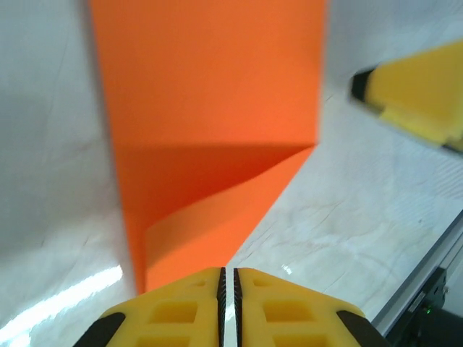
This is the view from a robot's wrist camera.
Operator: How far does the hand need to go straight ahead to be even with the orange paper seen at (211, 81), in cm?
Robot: ~8.0 centimetres
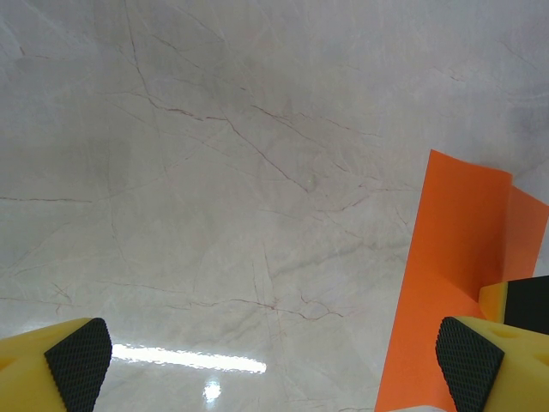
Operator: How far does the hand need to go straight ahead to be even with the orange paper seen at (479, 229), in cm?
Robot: ~16.4 centimetres
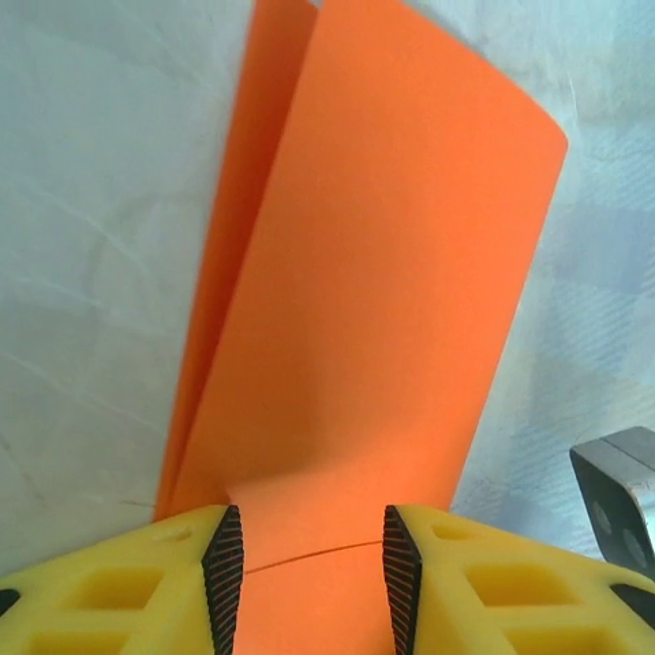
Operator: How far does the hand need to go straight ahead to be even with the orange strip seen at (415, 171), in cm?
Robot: ~2.8 centimetres
